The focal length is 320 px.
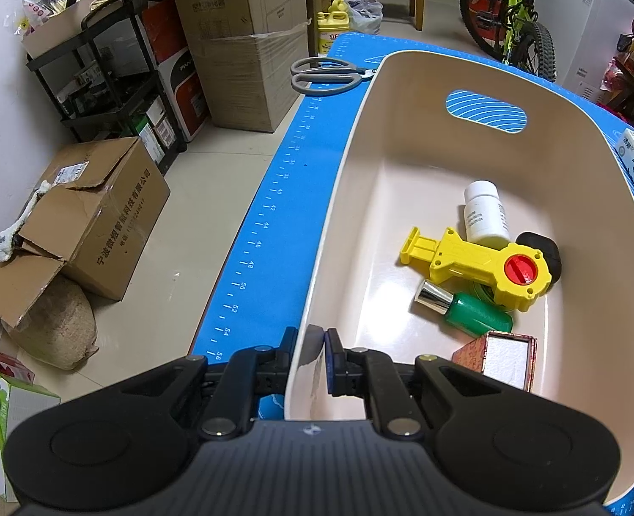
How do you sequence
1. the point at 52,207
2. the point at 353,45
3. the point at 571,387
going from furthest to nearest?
the point at 52,207, the point at 353,45, the point at 571,387

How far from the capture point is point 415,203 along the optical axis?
0.285m

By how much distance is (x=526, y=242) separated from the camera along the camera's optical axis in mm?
234

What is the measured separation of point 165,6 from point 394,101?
88.4 centimetres

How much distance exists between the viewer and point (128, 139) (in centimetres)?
72.8

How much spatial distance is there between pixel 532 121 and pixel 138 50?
985 millimetres

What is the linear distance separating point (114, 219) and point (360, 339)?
2.409 feet

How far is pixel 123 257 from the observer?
0.742m

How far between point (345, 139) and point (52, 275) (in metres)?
0.665

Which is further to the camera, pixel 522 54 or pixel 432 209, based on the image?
pixel 522 54

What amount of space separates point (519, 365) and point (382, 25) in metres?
2.055

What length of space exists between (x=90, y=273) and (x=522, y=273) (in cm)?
82.5

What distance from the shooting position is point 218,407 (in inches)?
2.57

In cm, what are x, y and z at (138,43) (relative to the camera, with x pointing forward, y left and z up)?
(65.0, 51.9, 62.7)

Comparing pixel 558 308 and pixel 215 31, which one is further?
pixel 215 31

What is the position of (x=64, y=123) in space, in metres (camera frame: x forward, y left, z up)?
(0.715, 0.824, 0.440)

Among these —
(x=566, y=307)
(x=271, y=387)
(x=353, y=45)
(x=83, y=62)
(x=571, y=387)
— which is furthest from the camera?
(x=83, y=62)

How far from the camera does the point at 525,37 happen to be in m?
0.668

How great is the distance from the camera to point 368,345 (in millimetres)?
225

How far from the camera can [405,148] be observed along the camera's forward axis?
0.295 m

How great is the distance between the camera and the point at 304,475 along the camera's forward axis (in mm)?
47

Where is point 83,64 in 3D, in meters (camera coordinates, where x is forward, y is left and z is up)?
(0.707, 0.803, 0.669)

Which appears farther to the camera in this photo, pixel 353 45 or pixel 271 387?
pixel 353 45
